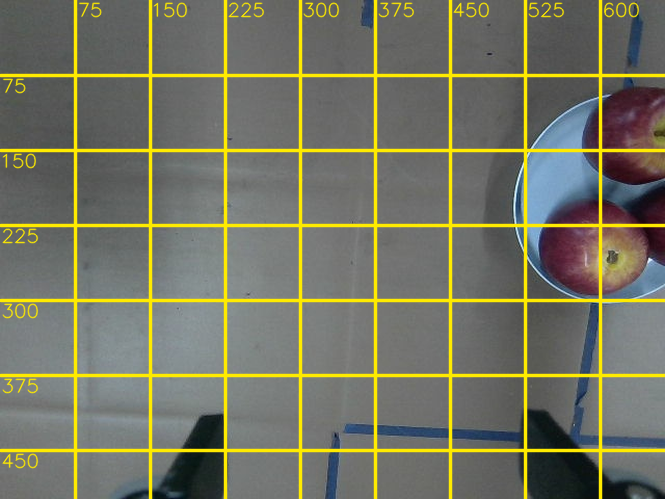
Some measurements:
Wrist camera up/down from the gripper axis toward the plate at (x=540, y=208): Up
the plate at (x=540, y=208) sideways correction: Right by 0.171 meters
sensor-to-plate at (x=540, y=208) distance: 0.434 meters
